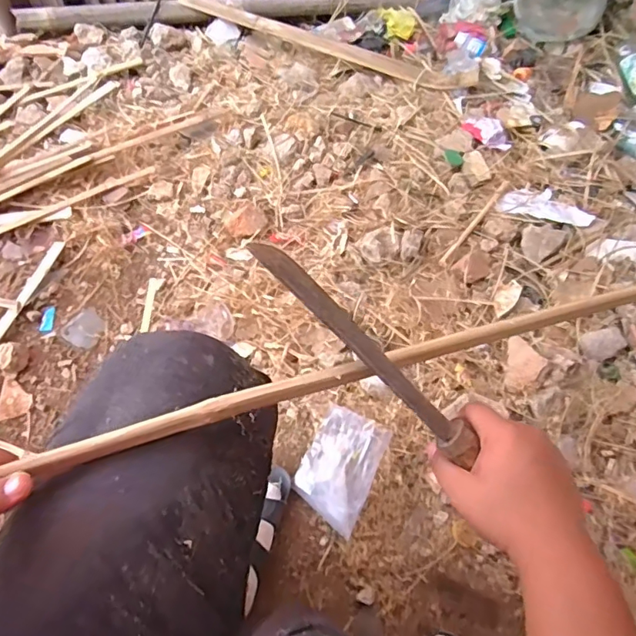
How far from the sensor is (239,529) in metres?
0.409

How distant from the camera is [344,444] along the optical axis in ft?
2.518

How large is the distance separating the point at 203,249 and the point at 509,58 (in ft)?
2.961

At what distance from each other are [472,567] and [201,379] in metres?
0.541

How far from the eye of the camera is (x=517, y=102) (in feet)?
3.725

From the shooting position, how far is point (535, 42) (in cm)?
127.7

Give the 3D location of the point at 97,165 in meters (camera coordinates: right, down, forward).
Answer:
(-0.441, -0.306, 0.995)

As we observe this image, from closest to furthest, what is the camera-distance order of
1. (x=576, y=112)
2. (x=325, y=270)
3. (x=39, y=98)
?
(x=325, y=270) → (x=39, y=98) → (x=576, y=112)

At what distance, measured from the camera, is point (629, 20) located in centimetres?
124.1

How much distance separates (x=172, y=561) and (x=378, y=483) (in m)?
0.452

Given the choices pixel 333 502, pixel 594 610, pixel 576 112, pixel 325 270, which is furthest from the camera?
pixel 576 112

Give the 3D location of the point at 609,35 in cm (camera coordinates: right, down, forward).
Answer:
(72.0, -69.7, 122.9)

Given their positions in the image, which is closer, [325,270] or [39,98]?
[325,270]

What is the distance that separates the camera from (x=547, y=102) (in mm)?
1165

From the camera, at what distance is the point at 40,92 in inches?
41.94

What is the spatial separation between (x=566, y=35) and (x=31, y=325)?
139.9 centimetres

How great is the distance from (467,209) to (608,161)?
0.356m

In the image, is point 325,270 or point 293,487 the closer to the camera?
point 293,487

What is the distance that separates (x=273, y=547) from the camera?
735 mm

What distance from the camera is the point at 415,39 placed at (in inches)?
48.56

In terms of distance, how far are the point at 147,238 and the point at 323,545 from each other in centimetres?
64.8

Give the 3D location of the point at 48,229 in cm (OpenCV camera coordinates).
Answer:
(-50.7, -16.6, 93.7)

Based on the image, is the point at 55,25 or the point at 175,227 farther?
the point at 55,25
